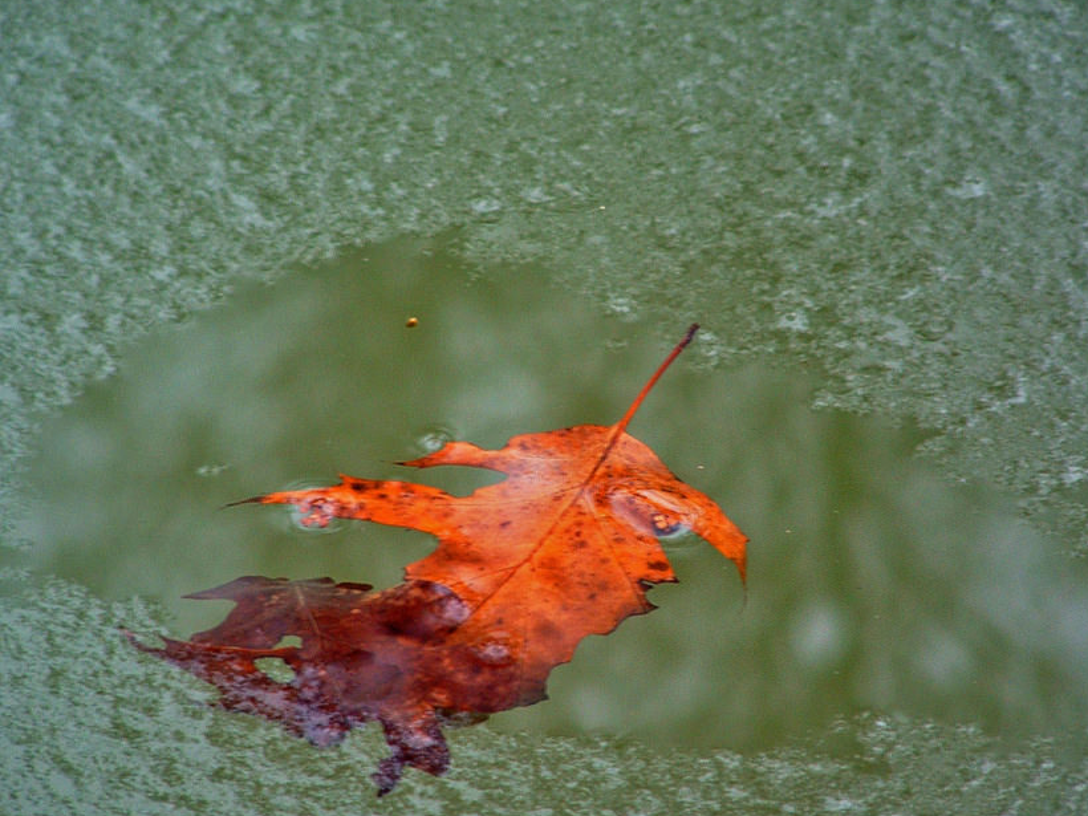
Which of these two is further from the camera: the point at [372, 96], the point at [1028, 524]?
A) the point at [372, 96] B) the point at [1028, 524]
A
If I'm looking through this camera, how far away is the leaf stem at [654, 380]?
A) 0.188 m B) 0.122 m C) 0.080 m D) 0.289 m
D
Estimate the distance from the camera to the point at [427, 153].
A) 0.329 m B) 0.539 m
A
